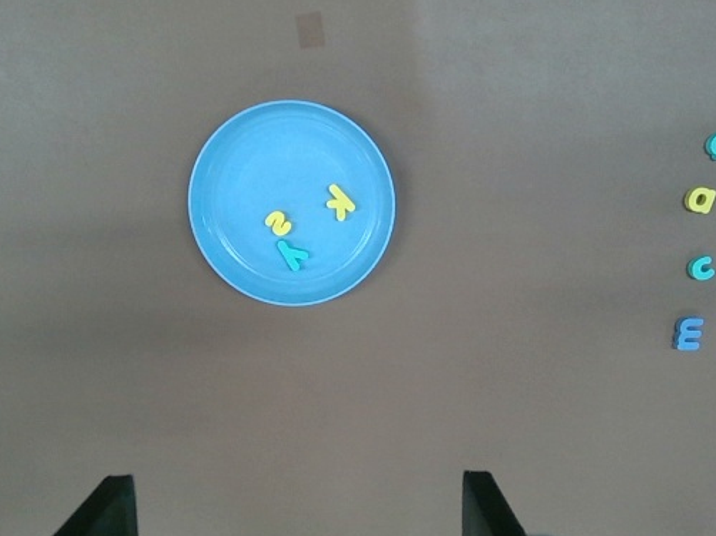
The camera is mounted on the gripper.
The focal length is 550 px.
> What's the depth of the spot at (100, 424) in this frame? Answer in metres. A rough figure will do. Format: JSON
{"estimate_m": 0.60}
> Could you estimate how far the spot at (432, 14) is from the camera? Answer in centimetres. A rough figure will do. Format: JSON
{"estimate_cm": 51}
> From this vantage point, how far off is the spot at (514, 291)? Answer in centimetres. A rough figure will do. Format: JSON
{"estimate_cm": 59}
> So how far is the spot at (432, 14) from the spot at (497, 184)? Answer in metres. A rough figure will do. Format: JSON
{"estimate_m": 0.17}
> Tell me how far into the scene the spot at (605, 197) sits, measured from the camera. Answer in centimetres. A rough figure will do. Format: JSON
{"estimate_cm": 56}
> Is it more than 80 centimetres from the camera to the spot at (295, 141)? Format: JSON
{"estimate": false}
